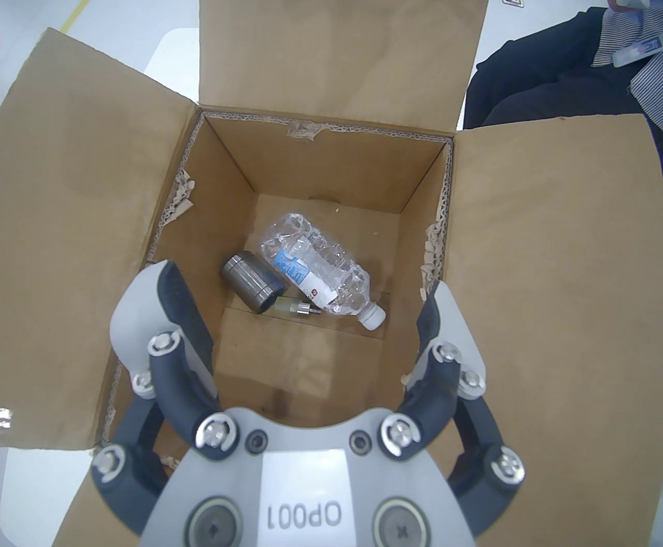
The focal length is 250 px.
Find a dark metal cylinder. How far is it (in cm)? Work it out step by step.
Position in the image: (254, 286)
Edge pixels: (237, 294), (268, 266)
Size in pixels = √((268 − 237)² + (294 − 266)²) = 42 px
Physical size ≈ 5.1 cm
Distance from the camera = focal length × physical size ÷ size in pixels = 250 × 5.1 ÷ 42 = 30.4 cm
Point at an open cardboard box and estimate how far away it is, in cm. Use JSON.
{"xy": [332, 63], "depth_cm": 19.3}
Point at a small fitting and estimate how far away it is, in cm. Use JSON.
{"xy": [297, 307], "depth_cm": 32.6}
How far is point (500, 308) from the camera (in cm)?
15.0
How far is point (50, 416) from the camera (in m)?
0.16
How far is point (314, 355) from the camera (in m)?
0.33
